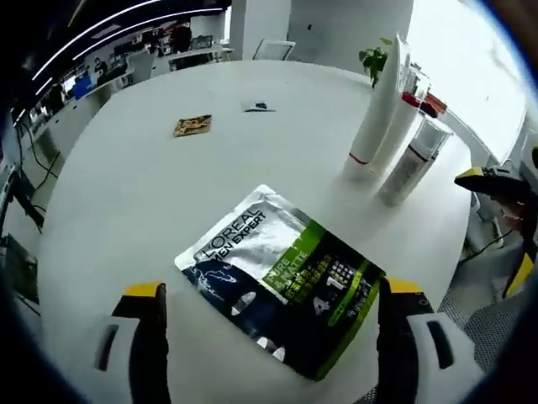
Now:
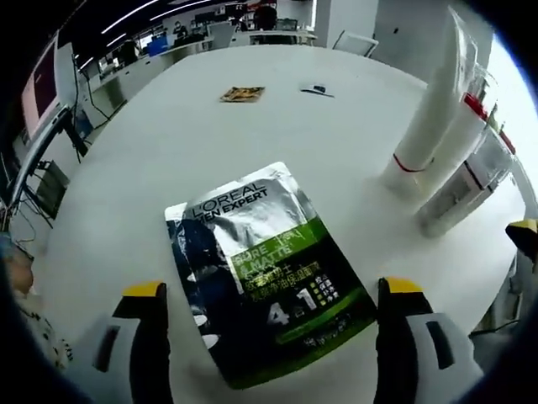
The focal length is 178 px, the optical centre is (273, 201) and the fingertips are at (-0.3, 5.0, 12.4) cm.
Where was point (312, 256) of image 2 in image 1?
[323, 252]
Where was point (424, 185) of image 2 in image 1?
[379, 170]
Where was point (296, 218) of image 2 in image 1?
[297, 227]
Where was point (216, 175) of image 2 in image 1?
[208, 212]
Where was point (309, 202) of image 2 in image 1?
[300, 211]
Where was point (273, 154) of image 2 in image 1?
[251, 179]
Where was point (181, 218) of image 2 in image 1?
[194, 263]
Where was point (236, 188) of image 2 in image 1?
[235, 219]
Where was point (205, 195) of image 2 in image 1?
[208, 234]
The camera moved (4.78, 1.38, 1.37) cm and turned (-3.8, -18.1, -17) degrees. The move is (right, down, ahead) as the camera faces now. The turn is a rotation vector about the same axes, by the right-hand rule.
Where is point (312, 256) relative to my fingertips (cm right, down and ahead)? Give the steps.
In image 1: (323, 252)
Lens distortion: small
Corrected for the turn = (323, 252) rotated by (3.8, 18.1, 17) degrees = (370, 268)
Disparity in x = 370 − 312 = 58 px
Pixels from centre = 370 − 273 = 97 px
Depth = (focal length × move right − pixels from centre × move ahead) ÷ disparity = (178 × 4.78 − 97 × 1.37) ÷ 58 = (850.84 − 132.89) ÷ 58 = 717.95 ÷ 58 = 12.4 cm
Right of the camera ≈ 2.9 cm
Down from the camera ≈ 4.0 cm
Offset = (right, down, depth) − fingertips = (2.9, 4.0, 12.4) − (-0.3, 5.0, 12.4) = (3.2, -1.0, 0.0) cm
Between the fingers? maybe
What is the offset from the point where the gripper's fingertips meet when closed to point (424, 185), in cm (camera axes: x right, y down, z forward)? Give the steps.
In image 1: (379, 170)
Lens distortion: too large to triangulate
Depth by eye ≈ 15.0 cm
Right of the camera ≈ 17.4 cm
Down from the camera ≈ -1.9 cm
Offset = (right, down, depth) − fingertips = (17.4, -1.9, 15.0) − (-0.3, 5.0, 12.4) = (17.7, -6.9, 2.6) cm
Between the fingers? no
